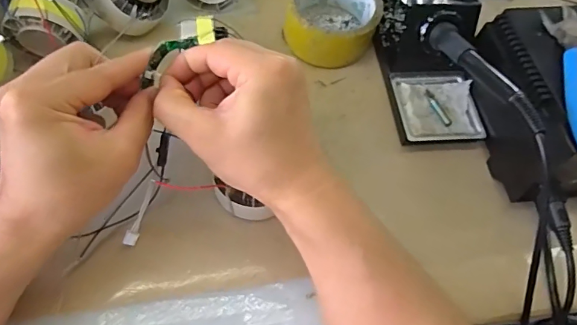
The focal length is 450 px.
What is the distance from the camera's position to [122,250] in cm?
34.2

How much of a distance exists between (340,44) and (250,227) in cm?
18.0

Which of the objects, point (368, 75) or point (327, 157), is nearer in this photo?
point (327, 157)

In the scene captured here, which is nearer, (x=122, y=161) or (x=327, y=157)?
(x=122, y=161)

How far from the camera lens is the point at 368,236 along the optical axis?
0.907 ft

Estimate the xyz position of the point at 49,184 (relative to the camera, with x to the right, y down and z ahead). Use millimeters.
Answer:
(-130, 12, 236)

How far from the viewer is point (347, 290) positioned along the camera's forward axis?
277 mm

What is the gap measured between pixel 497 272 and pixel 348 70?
21.3 cm

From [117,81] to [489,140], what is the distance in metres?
0.308

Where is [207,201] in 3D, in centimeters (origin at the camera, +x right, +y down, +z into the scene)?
(-6.7, 3.2, 36.7)

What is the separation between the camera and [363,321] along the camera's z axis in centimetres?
27.8

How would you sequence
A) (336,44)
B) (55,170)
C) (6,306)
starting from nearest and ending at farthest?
(55,170)
(6,306)
(336,44)

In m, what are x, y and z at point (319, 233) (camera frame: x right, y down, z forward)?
(0.018, 0.042, 0.272)

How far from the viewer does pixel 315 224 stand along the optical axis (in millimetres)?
271

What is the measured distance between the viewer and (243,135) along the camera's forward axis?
0.865 ft

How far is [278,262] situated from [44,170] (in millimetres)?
209

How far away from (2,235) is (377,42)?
355 millimetres

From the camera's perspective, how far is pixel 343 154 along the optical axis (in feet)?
1.279

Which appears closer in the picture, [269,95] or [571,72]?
[269,95]

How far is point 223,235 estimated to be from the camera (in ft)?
1.231

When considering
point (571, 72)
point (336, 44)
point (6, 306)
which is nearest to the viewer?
point (6, 306)

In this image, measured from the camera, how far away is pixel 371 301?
27.0 centimetres

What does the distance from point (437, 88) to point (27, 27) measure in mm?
360
